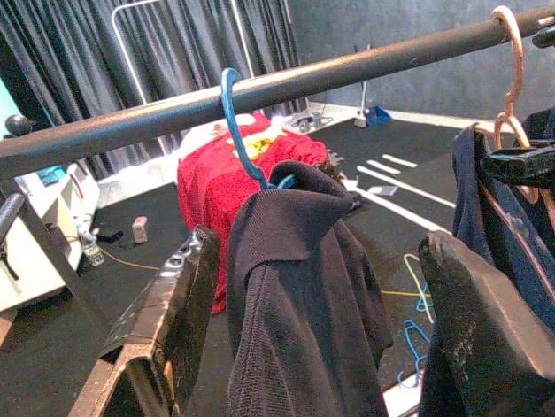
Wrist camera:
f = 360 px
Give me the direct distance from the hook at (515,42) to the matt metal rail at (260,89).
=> approximately 19.3 centimeters
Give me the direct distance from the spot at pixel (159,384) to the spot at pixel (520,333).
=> approximately 6.7 centimeters
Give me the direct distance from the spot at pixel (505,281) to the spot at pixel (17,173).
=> approximately 19.5 centimeters
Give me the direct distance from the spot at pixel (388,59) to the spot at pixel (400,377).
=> approximately 84.9 centimeters
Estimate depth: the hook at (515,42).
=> approximately 25.1 centimeters
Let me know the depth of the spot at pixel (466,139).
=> approximately 29.3 centimeters
